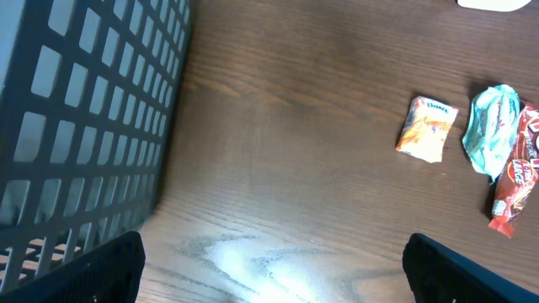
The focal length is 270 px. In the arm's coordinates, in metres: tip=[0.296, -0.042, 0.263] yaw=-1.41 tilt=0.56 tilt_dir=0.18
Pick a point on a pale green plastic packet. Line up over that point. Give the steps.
Pale green plastic packet: pixel (489, 139)
Spot straight below the gripper: (272, 199)
Gap right in the image ≈ 0.265 m
Gap up in the image ≈ 0.078 m
Image right, in the arm's axes = (cos(yaw), sin(yaw)) = (cos(-1.41), sin(-1.41)) = (0.160, -0.987)
Image up, in the arm's axes = (-sin(yaw), cos(yaw)) = (0.987, 0.160)
Move = gap right · image right + gap up · image up = 0.265 · (0.160, -0.987) + 0.078 · (0.987, 0.160) = (0.119, -0.249) m
New position = tip + move = (0.296, -0.042) + (0.119, -0.249) = (0.415, -0.291) m
Distance to move = √(0.119² + (-0.249)²) = 0.276 m
Lined up before the move (within 0.02 m)? 0.276 ≥ 0.02, so no
